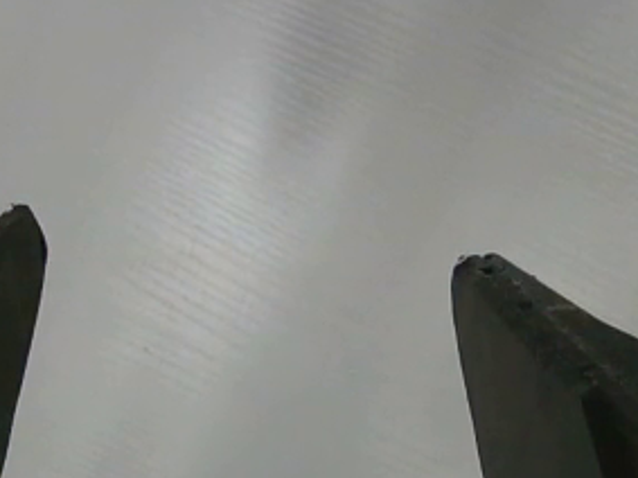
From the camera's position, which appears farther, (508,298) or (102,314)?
(102,314)

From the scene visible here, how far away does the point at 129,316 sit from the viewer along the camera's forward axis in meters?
0.356

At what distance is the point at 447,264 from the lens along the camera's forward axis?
0.343 metres

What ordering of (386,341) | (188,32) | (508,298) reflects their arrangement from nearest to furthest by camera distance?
(508,298)
(188,32)
(386,341)

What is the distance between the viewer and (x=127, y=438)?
36.8 centimetres

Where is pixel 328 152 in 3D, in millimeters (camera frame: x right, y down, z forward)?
(3, -33, 335)

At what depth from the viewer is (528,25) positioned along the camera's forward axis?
0.320 m

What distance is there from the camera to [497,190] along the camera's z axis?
335 mm

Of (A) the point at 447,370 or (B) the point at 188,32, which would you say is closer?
(B) the point at 188,32

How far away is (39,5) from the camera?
12.91 inches

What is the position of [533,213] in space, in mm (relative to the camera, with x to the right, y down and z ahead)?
(80, -10, 336)

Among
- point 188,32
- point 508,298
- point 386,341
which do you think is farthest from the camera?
point 386,341

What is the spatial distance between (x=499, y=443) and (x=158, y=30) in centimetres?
24.5

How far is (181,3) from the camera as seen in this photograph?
32.5 centimetres

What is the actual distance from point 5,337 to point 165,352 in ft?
0.764

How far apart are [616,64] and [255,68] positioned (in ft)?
0.433

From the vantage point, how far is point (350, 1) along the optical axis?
32.1 centimetres

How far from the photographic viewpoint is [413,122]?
33.1 centimetres

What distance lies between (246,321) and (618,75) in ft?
0.552

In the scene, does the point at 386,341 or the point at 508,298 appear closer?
the point at 508,298

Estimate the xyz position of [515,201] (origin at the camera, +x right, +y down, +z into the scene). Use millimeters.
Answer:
(73, -14, 336)

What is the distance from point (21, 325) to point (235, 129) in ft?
0.681
